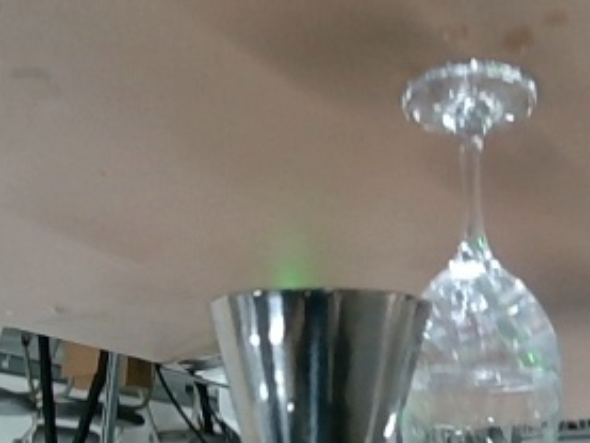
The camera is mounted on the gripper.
Please determine whether point (135, 329) is closer to the camera than point (326, 226).
=> No
Which is farther away in this picture, point (280, 337) or point (277, 143)?
=> point (277, 143)
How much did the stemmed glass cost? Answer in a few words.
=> Can't tell from the photo.
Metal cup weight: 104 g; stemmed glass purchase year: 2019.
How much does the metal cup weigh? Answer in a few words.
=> 104 g
Is the shiny cone-shaped metal cup at (316, 397) further back in the scene than point (418, 1)?
=> No
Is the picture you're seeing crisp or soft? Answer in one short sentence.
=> The picture is somewhat soft and grainy.
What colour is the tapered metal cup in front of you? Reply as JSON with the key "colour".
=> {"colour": "silver"}
